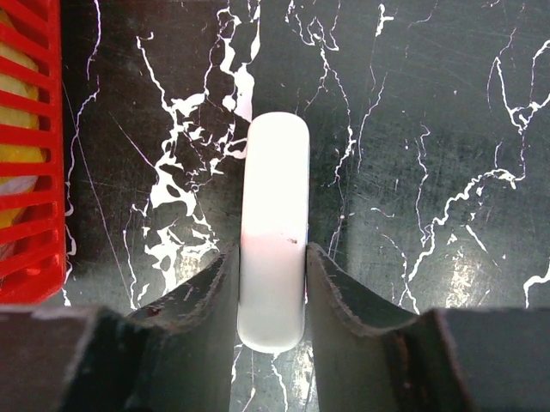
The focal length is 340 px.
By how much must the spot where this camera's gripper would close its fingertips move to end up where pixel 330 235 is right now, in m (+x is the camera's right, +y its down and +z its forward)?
(0.031, -0.005, 0.040)

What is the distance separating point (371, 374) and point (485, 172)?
16.5 centimetres

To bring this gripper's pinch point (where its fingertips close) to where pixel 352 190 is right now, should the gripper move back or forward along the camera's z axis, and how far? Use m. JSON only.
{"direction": "forward", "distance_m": 0.037}

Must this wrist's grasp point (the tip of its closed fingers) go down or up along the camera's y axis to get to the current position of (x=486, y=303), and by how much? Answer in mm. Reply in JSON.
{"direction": "down", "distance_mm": 33}

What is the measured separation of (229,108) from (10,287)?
0.447 ft

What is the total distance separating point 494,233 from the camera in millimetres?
182

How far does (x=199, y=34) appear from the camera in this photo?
18.5 centimetres

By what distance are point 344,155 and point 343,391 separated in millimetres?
136

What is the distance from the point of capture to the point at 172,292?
90mm

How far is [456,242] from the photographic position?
184 millimetres

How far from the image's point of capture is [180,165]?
19.2 cm

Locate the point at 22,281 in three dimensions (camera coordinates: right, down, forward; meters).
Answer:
(-0.122, 0.034, 0.158)

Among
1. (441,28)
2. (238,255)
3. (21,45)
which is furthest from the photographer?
(441,28)

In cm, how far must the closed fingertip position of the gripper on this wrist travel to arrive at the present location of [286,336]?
3.5

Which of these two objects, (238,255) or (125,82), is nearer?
(238,255)

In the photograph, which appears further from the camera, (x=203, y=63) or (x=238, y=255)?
(x=203, y=63)

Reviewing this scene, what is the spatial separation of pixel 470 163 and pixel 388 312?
0.14m

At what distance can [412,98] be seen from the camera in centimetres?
17.9

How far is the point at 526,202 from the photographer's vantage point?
0.589 feet

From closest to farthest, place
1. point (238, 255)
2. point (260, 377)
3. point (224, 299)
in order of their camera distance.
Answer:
1. point (224, 299)
2. point (238, 255)
3. point (260, 377)

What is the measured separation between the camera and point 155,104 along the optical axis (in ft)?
0.62

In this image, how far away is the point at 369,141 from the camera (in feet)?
0.60

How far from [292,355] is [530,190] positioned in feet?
0.53

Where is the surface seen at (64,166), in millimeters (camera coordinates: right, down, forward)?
(-127, -25, 197)

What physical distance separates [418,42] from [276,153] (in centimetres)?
10.2

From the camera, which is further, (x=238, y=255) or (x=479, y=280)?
(x=479, y=280)

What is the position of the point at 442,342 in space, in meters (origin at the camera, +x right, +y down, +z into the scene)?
(0.016, 0.013, 0.033)
